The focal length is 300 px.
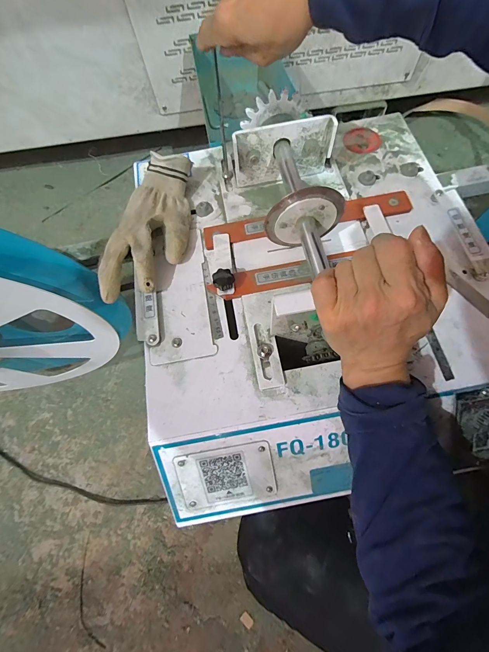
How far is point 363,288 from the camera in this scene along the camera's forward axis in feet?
0.71

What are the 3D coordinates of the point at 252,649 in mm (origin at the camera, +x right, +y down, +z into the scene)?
(14, 587, 547)

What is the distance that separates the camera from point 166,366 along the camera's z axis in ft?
1.09

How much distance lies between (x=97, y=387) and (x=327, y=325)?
0.66 metres

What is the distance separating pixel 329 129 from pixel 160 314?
0.29 metres

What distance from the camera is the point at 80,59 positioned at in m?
0.69

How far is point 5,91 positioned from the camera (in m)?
0.74

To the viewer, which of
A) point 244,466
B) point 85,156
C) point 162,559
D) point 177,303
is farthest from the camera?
point 85,156

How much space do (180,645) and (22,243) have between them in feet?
2.35

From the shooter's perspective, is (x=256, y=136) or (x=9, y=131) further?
(x=9, y=131)

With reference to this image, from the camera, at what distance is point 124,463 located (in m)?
0.66

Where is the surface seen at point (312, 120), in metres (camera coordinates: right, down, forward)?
(0.077, -0.233, 0.342)

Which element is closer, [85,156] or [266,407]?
[266,407]

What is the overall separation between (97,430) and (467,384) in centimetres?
70.5

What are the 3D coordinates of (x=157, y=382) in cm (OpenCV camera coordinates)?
(-9.4, 6.1, 32.6)

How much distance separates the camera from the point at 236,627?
55.2cm

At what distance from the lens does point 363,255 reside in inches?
8.87

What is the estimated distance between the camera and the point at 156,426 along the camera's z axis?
1.007 feet

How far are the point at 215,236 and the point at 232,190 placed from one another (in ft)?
0.27

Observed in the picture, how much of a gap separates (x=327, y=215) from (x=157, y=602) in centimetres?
73.4

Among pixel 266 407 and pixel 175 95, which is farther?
pixel 175 95

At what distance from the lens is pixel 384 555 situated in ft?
0.72

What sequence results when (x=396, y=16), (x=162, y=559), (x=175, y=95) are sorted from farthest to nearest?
(x=175, y=95)
(x=162, y=559)
(x=396, y=16)
